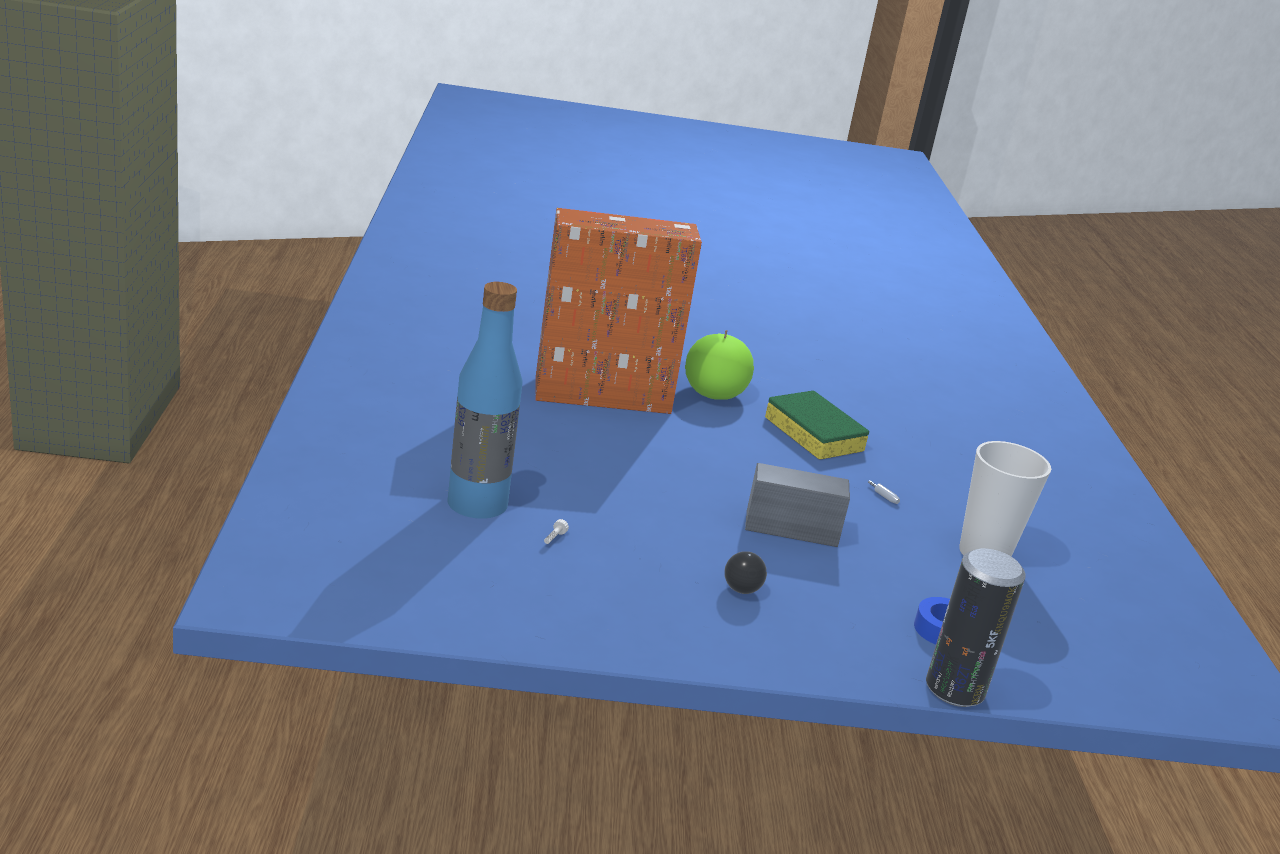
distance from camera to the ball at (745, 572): 1.3 metres
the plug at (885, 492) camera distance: 1.5 metres
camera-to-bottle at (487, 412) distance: 1.3 metres
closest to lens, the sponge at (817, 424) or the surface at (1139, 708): the surface at (1139, 708)
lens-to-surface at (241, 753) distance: 1.9 metres
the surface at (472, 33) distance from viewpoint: 3.6 metres
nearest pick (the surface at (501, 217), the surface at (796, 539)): the surface at (796, 539)
